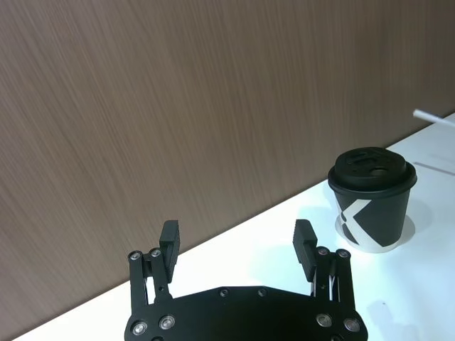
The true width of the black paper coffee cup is 82 mm.
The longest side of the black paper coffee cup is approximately 122 mm.
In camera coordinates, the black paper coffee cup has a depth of 288 mm.
